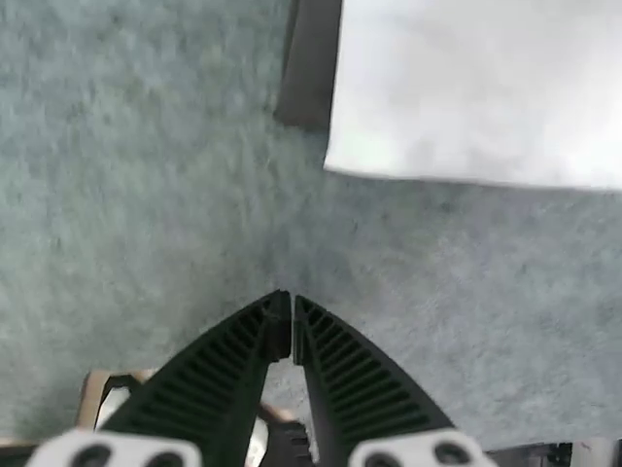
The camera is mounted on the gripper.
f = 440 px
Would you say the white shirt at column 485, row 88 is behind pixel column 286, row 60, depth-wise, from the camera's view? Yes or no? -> no
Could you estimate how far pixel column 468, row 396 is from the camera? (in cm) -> It's roughly 26.7 cm from the lens.
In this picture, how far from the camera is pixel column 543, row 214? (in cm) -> It's roughly 22.0 cm from the lens.
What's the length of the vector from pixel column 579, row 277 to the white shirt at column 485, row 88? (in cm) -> My estimate is 13.0 cm.
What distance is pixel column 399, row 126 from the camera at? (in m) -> Somewhere near 0.174 m.
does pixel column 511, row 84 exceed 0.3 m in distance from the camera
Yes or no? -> no
